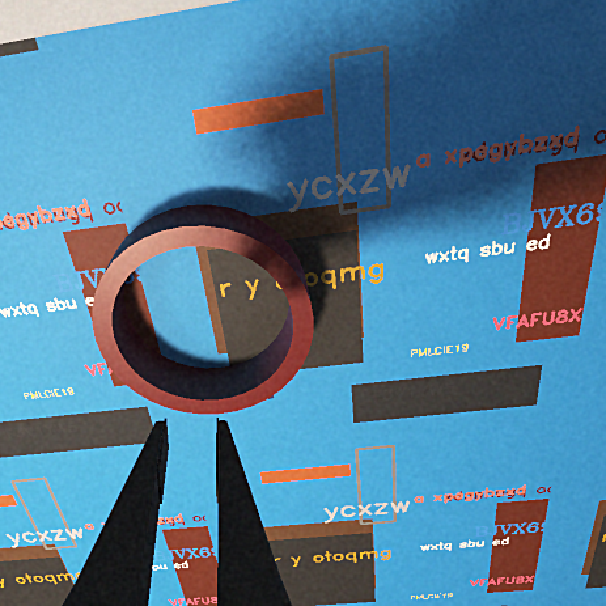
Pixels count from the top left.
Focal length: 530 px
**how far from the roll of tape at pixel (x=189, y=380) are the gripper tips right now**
8.9cm, roughly.

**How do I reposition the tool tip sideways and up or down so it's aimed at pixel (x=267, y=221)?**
Shift 2.9cm to the right and 3.4cm up.

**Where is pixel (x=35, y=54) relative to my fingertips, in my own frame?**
5.8cm to the left, 9.9cm up and 9.2cm forward from the fingertips.

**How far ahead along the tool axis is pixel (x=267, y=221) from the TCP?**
Still 8.8cm.

